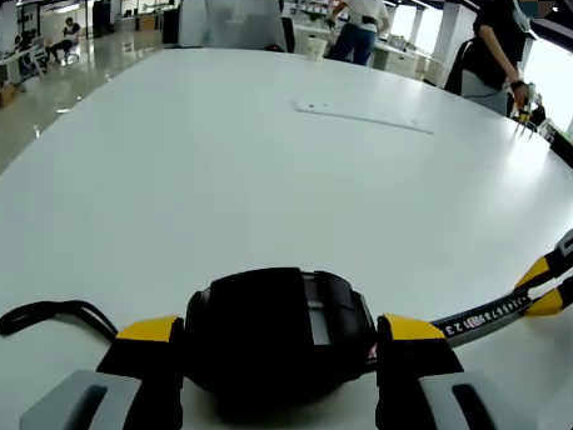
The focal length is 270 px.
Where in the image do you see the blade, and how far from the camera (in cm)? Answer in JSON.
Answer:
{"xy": [481, 318], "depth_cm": 16.8}

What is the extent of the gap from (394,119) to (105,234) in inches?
20.73

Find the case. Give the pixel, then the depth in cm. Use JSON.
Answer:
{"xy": [282, 323], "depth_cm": 8.3}

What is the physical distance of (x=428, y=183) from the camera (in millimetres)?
325

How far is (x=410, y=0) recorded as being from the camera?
435.2cm

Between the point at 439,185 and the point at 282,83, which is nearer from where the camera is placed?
the point at 439,185

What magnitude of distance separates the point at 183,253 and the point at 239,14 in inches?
44.41

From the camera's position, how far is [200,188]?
254 mm

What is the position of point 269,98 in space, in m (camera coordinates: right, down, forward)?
(-0.032, -0.219, 0.460)

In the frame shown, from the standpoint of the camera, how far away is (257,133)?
1.151 feet

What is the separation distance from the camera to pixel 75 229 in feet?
0.617

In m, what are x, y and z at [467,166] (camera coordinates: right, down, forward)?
(0.330, -0.082, 0.395)

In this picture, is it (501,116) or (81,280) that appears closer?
(81,280)

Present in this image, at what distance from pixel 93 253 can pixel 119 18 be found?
5807mm

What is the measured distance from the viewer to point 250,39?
3.205 ft

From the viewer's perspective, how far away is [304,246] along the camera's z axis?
22.0 cm

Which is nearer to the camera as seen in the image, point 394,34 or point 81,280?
point 81,280

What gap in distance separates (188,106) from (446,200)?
419 mm

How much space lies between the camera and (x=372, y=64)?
296.6 cm
